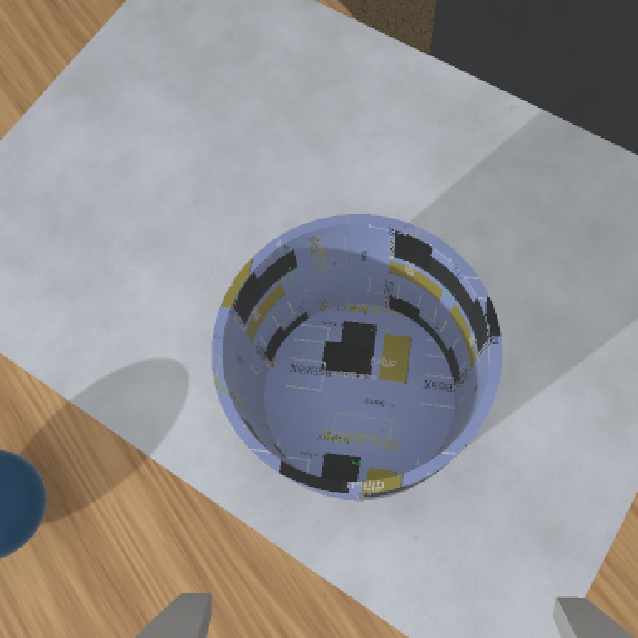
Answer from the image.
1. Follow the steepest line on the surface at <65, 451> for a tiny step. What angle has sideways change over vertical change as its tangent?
90°.
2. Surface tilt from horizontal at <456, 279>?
89°.
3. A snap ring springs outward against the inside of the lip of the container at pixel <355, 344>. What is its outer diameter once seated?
12 cm.
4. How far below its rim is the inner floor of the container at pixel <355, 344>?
10 cm.
